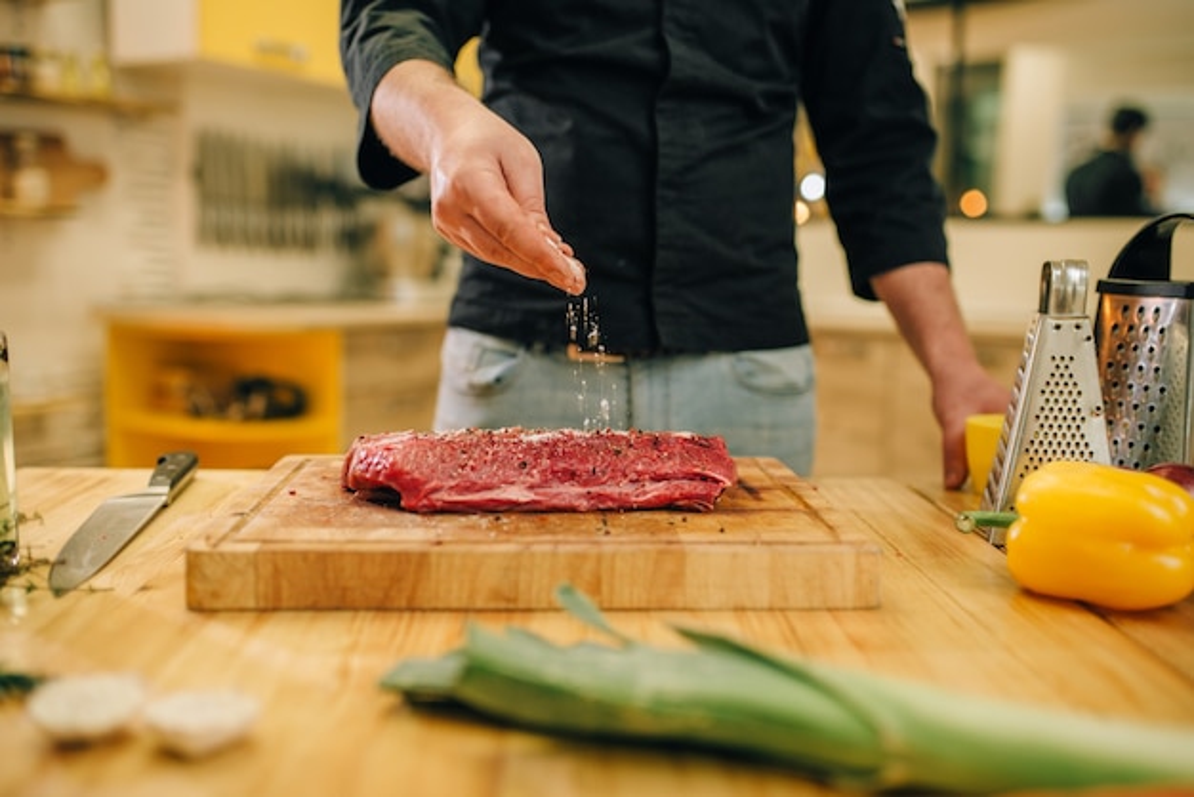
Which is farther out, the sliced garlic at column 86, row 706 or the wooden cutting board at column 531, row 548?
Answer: the wooden cutting board
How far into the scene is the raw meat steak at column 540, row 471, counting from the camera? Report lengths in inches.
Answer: 43.7 in
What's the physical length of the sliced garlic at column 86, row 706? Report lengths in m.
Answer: 0.056 m
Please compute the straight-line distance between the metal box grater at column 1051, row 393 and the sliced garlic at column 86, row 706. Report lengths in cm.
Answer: 64.4 cm
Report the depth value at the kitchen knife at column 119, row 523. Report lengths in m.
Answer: 1.112 m
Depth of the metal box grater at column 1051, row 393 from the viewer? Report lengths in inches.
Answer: 44.0 in
